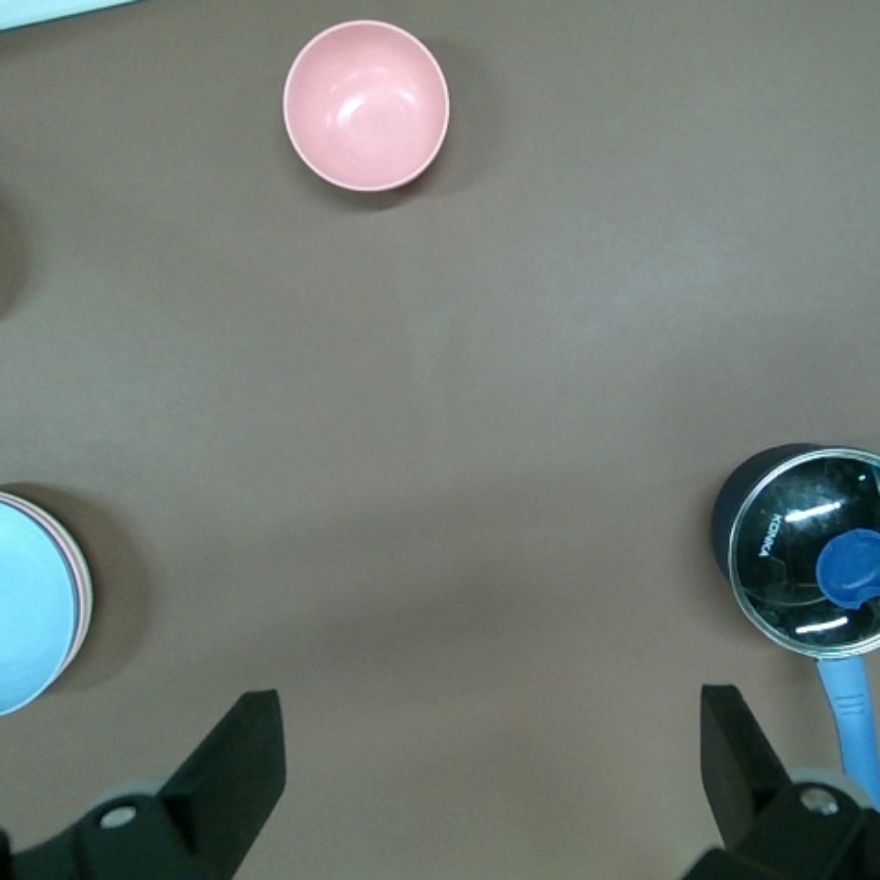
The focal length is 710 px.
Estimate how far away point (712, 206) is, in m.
0.629
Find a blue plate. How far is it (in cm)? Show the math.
Position in the image: (2, 605)
Edge pixels: (21, 499), (21, 708)
Size in pixels = 708 - 499 = 209 px
Actual size ~ 18.5 cm
Distance from the camera = focal length * actual size / size in pixels = 710 * 18.5 / 209 = 62.8 cm
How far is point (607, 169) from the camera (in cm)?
62.7
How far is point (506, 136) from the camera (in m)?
0.626
